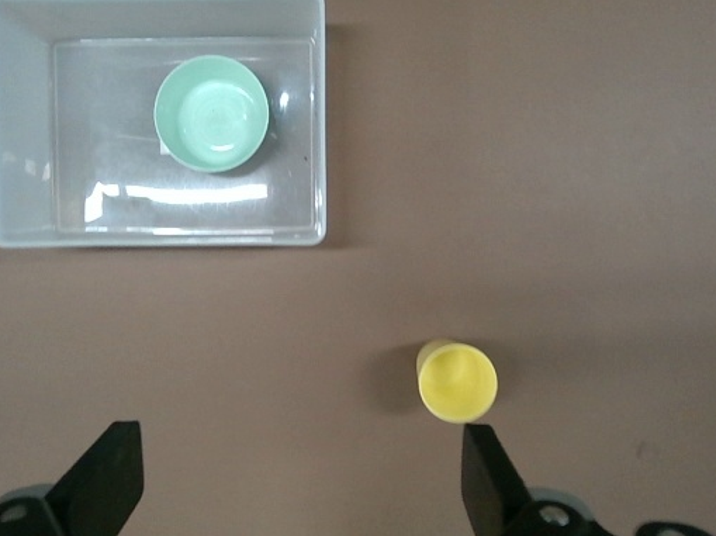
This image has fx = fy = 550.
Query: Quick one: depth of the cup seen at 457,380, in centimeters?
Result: It's 58.0cm away.
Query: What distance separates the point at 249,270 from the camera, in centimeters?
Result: 60.9cm from the camera.
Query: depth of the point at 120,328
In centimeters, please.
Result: The depth is 60.6cm.
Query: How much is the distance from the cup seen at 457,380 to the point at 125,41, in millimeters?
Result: Somewhere around 519mm.
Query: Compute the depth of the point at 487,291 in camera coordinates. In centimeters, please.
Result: About 62.3cm.
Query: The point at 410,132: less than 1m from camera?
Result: Yes
